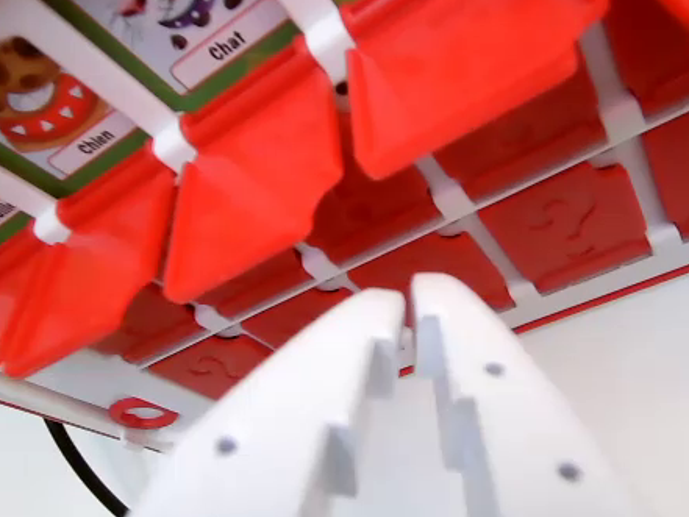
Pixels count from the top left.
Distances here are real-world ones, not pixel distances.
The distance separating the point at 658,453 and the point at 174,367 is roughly 12.6 centimetres.
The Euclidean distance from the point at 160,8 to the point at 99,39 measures 1.1 centimetres.
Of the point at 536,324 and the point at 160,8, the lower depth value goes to the point at 160,8.
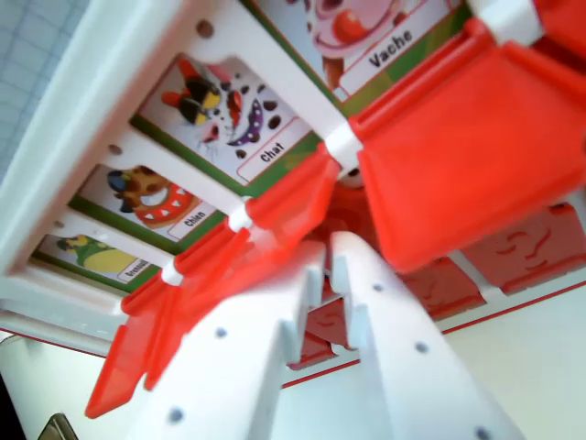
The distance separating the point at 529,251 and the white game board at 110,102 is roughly 10.7 centimetres.
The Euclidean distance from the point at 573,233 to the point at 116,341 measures 13.4 centimetres.
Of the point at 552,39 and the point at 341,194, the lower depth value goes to the point at 552,39.
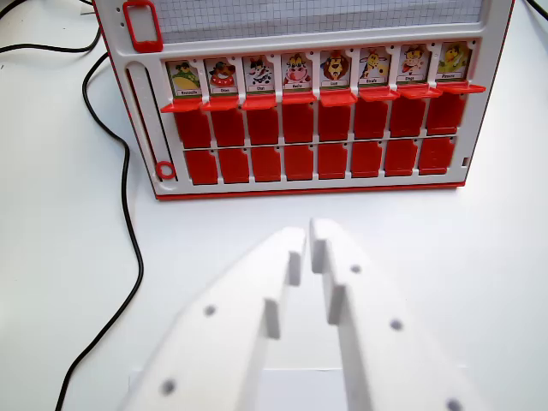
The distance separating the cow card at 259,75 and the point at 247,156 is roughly 7.2 centimetres.
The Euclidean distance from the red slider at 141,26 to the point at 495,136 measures 35.1 centimetres.
